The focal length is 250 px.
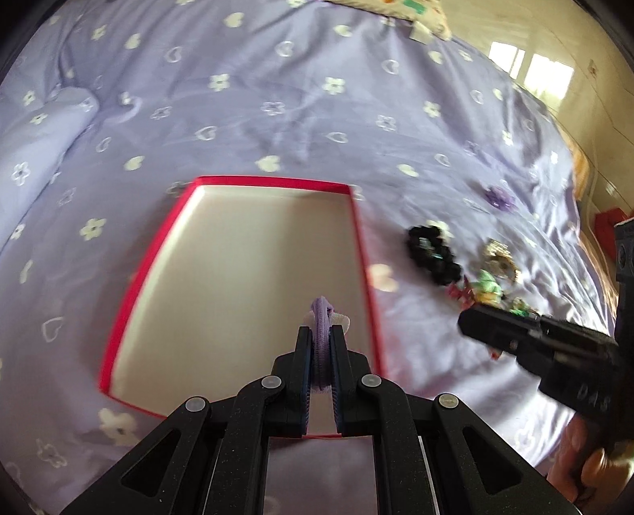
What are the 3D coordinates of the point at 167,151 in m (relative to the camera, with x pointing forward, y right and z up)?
(0.352, -0.261, 0.189)

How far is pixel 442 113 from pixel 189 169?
1.868 ft

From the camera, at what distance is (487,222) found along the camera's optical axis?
14.39 inches

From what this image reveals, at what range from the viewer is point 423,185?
39.5 centimetres

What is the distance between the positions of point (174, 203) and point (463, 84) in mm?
686

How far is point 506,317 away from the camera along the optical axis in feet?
0.373

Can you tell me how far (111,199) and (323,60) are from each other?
0.477 meters

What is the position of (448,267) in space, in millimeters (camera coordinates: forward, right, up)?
(259, 151, -10)

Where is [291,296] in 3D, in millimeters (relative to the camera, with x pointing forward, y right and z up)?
(227, -23, -36)

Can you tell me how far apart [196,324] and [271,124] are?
391 mm

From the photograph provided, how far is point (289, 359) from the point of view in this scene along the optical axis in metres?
0.097

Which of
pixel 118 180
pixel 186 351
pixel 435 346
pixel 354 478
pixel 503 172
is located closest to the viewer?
pixel 354 478

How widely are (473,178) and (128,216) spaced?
2.185 ft

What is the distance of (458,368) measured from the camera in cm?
18.4

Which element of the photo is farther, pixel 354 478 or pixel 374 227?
pixel 374 227

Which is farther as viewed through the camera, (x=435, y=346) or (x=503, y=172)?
(x=503, y=172)

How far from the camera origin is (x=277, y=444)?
126 mm

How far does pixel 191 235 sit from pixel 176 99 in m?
0.383

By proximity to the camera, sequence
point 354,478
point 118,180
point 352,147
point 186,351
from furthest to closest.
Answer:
point 352,147 > point 118,180 > point 186,351 > point 354,478

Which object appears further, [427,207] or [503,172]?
[503,172]

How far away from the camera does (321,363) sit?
0.103 meters

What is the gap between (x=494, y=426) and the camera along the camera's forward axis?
0.134 m

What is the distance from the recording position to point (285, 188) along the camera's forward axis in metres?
0.326
